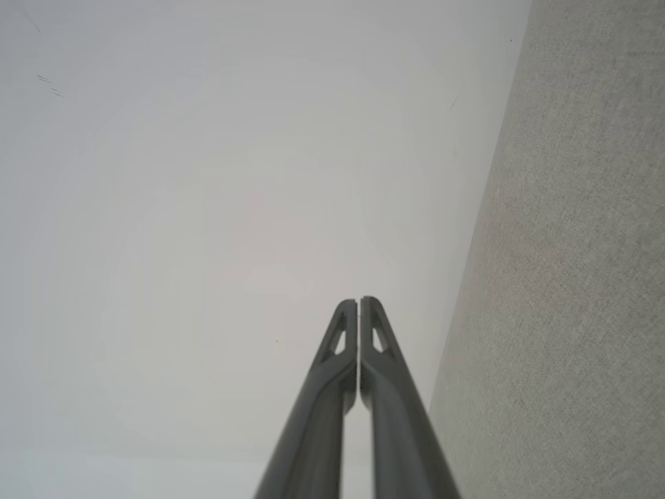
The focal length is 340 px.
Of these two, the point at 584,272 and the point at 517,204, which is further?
the point at 517,204

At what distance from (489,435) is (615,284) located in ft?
0.740

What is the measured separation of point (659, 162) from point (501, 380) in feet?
0.737

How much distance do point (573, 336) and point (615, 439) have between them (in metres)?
0.059

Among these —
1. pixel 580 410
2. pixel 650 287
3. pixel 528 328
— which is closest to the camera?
pixel 650 287

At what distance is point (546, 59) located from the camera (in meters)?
0.265

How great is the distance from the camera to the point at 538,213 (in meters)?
0.258

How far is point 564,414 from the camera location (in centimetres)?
21.3

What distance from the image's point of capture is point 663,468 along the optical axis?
5.61 inches

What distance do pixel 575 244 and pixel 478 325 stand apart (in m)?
0.186

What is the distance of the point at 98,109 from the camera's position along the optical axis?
18.43 inches

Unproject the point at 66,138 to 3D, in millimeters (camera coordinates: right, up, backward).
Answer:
(-361, 152, -480)

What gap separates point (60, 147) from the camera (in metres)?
0.484

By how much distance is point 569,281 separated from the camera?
0.703 ft

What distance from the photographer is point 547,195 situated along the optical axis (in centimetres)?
24.6

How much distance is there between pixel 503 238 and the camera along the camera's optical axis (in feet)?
1.053

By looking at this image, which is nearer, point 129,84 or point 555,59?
point 555,59

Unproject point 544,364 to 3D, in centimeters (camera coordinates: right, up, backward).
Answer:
(15.2, -8.3, -23.9)

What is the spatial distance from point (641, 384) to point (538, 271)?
0.358 feet

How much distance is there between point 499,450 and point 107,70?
24.57 inches

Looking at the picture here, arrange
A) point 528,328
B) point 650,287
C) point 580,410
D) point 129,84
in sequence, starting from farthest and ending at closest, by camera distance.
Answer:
point 129,84 > point 528,328 > point 580,410 > point 650,287

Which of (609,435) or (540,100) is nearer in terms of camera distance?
(609,435)

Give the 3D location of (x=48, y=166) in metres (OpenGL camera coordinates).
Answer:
(-0.396, 0.116, -0.493)
